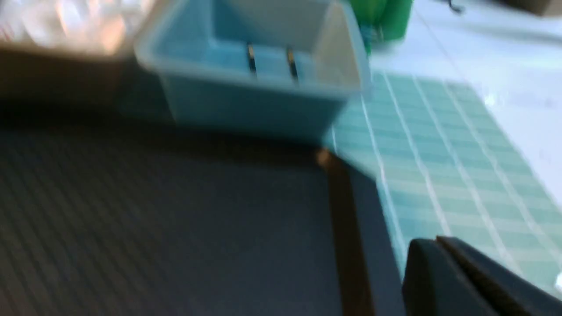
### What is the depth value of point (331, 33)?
588 mm.

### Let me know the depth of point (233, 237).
316 mm.

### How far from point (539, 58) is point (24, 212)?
908 mm.

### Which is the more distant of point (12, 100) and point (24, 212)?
Point (12, 100).

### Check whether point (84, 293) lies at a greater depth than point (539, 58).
Nope.

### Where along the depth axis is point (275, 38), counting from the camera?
622 mm.

